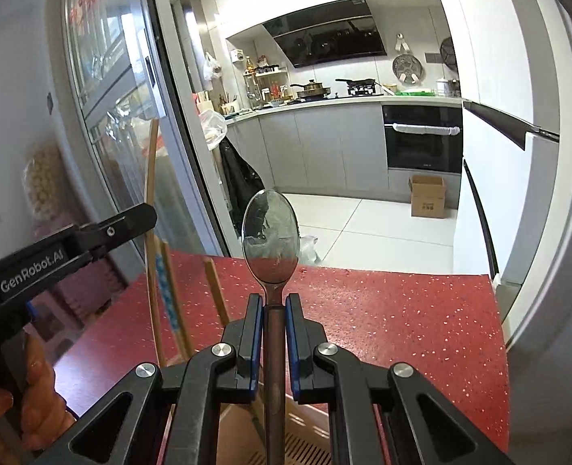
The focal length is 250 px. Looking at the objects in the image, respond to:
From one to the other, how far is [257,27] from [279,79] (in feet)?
1.916

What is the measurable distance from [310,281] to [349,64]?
2059mm

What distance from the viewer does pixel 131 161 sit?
64.8 cm

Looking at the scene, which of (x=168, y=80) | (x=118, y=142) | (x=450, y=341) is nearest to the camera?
(x=450, y=341)

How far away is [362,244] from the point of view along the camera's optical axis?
140.9cm

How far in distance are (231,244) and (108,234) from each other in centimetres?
50.9

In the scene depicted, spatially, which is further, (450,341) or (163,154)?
(163,154)

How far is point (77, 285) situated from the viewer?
103.5cm

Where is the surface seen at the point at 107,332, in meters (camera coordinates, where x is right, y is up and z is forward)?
(-0.361, -0.203, 0.381)

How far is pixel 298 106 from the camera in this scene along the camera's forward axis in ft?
5.608

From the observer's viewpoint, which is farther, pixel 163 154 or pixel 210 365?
pixel 163 154

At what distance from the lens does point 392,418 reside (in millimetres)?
53

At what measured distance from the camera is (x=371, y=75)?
1.690 m

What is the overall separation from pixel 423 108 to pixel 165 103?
150.5 cm

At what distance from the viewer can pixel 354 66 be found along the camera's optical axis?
1.714m

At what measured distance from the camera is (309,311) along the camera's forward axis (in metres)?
0.371

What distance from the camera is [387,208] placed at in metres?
1.677

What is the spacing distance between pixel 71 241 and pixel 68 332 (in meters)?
1.597

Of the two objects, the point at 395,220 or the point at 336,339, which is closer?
the point at 336,339

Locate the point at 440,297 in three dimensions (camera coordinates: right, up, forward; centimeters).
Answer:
(24.3, -9.9, 32.7)

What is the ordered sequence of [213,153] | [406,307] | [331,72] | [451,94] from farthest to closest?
[331,72]
[451,94]
[213,153]
[406,307]

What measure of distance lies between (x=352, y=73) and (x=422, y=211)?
1.284 meters

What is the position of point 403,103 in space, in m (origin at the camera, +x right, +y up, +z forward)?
(0.765, 0.827, 1.320)
